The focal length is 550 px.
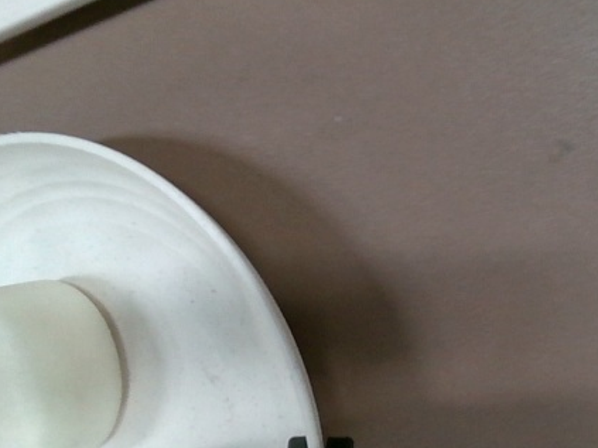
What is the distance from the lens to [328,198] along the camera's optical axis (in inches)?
6.70

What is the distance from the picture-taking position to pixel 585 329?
0.146m

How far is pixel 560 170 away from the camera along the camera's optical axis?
0.146 metres

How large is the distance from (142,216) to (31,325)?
0.046 m

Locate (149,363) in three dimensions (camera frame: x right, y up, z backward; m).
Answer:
(-0.050, -0.047, -0.187)

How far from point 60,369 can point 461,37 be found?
0.154 meters

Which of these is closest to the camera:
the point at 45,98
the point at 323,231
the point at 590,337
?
the point at 590,337

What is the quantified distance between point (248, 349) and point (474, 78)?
0.104m

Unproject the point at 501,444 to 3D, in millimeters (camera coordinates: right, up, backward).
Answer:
(61, -67, -156)

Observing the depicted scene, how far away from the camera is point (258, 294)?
153mm

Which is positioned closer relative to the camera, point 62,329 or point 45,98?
point 62,329

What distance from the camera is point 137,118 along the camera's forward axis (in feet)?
0.633

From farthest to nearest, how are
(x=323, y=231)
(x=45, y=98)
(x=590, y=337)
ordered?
(x=45, y=98)
(x=323, y=231)
(x=590, y=337)

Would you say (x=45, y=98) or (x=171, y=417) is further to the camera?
(x=45, y=98)

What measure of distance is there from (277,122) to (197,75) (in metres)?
0.032

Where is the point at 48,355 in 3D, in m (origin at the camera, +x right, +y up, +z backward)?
(-0.075, -0.040, -0.170)

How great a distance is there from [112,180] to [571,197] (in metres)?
0.134

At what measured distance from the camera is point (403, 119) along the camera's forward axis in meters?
0.161

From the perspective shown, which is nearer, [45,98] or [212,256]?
[212,256]

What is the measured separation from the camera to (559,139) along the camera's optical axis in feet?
0.478

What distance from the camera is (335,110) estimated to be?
168mm

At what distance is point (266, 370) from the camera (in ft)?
0.547

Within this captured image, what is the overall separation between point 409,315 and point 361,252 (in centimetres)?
2.4
